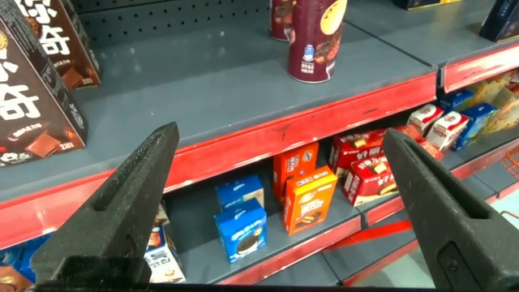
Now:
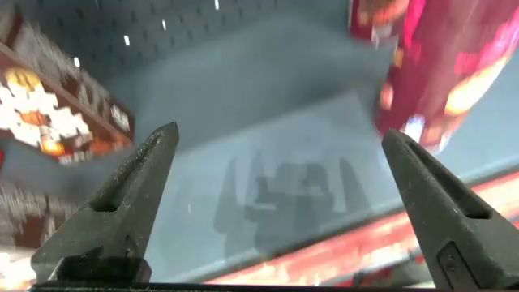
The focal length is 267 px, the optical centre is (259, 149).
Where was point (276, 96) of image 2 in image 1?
[222, 61]
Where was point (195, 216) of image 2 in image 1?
[157, 117]
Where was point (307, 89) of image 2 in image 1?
[244, 58]
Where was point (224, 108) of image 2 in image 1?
[182, 66]
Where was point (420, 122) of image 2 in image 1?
[312, 49]
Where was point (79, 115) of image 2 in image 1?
[68, 35]
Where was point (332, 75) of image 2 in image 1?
[261, 53]
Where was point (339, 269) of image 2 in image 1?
[270, 154]
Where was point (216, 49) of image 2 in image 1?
[176, 39]
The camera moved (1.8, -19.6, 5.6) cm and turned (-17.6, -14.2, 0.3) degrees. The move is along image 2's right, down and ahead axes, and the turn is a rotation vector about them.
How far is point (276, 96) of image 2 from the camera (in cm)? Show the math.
Same point in image 1: (222, 61)
Lens distortion: small
Without the rotation = (222, 61) rotated by (17.6, 14.2, -0.3) degrees = (288, -43)
Parallax in y = -43 − 96 = -139 px
Pixels from centre = -43 − 149 = -192 px
Depth = (focal length × move down − pixels from centre × move ahead) / parallax = (267 × (-19.6) − (-192) × 5.6) / (-139) = (-5233.2 − (-1075.2)) / (-139) = -4158 / (-139) = 29.9 cm
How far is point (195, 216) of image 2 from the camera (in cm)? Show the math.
Same point in image 1: (157, 117)
Lens distortion: small
Without the rotation = (157, 117) rotated by (17.6, 14.2, -0.3) degrees = (222, 33)
Parallax in y = 33 − 216 = -183 px
Pixels from centre = 33 − 149 = -116 px
Depth = (focal length × move down − pixels from centre × move ahead) / parallax = (267 × (-19.6) − (-116) × 5.6) / (-183) = (-5233.2 − (-649.6)) / (-183) = -4583.6 / (-183) = 25.0 cm
